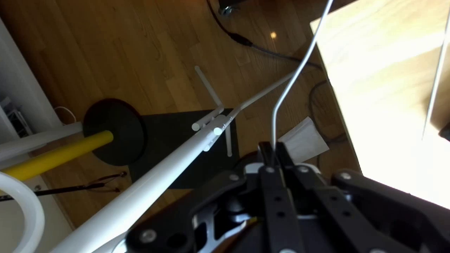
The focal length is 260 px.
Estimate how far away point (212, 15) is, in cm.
104.4
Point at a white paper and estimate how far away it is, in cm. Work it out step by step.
Location: (303, 141)
Edge pixels: (293, 128), (313, 156)
Size in pixels = √((313 - 293)² + (156 - 128)²) = 34 px
Actual size ≈ 15.8 cm
Distance = focal length × actual size / size in pixels = 260 × 15.8 / 34 = 120.8 cm
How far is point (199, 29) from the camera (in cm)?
107.0
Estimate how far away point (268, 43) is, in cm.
102.4
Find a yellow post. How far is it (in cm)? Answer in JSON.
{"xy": [33, 167], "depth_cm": 88.2}
